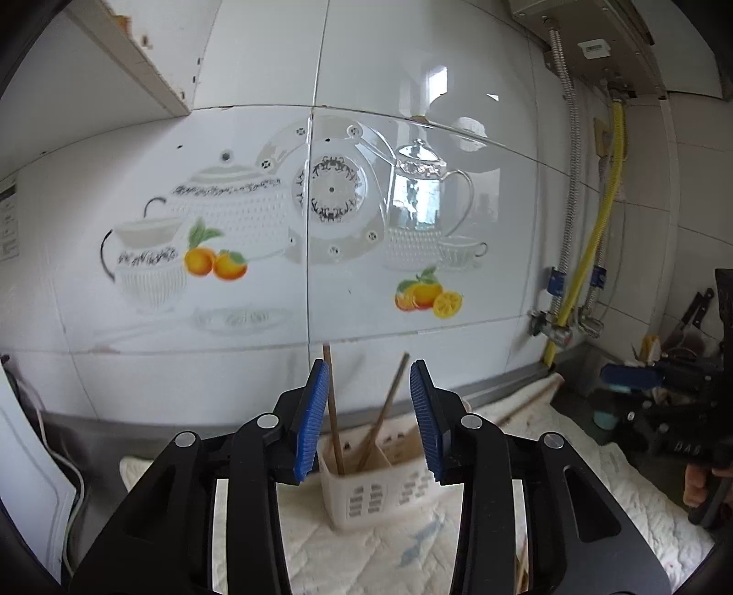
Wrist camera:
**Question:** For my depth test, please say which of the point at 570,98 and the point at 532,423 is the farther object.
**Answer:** The point at 532,423

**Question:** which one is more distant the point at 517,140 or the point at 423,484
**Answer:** The point at 517,140

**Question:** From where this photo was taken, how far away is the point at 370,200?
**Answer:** ~27.7 cm

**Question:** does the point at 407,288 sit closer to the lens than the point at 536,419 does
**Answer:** Yes

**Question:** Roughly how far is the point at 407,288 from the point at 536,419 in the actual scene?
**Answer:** ~41.1 cm

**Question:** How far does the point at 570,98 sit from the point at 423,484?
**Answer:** ~55.6 cm

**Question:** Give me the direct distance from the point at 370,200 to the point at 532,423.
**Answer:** ~50.5 cm

